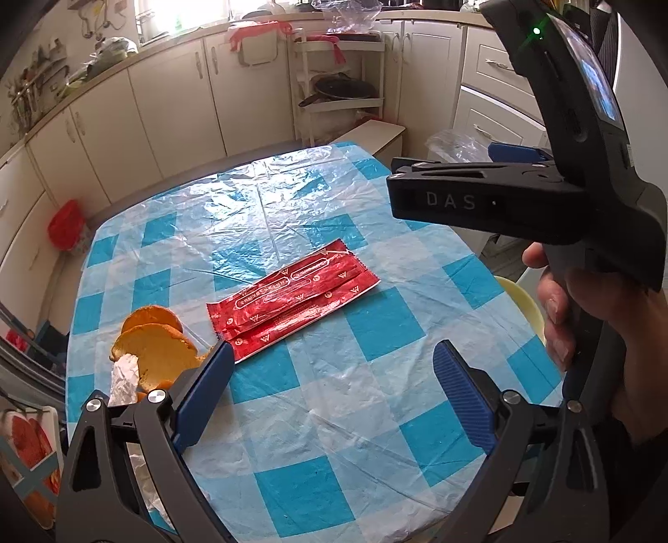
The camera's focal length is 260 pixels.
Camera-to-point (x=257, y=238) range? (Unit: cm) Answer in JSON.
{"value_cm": 28}
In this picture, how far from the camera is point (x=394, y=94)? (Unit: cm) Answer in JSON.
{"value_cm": 90}
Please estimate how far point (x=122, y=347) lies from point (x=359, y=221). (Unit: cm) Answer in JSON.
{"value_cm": 28}
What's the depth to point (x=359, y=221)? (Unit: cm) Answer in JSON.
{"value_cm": 29}
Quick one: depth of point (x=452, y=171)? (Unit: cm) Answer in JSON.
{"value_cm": 9}
